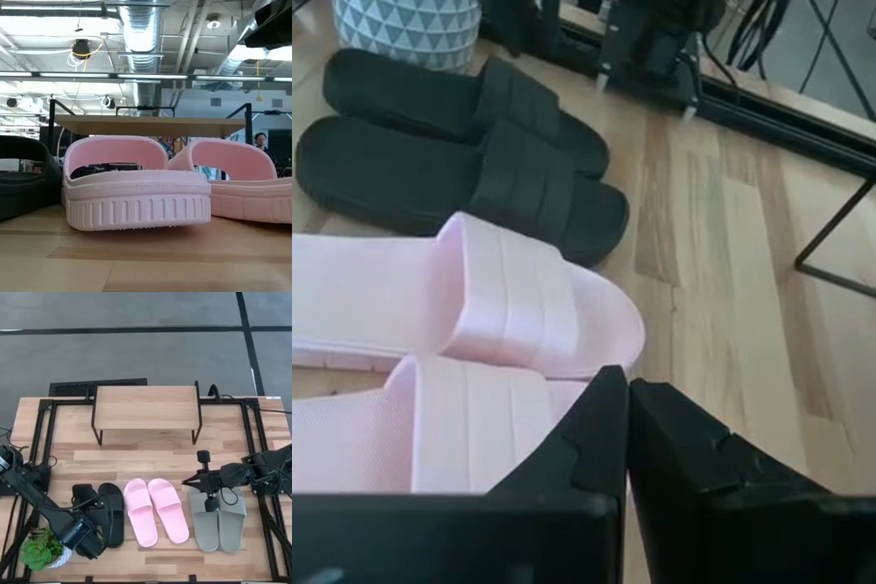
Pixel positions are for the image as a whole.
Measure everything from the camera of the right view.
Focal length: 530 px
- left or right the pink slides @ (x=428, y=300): left
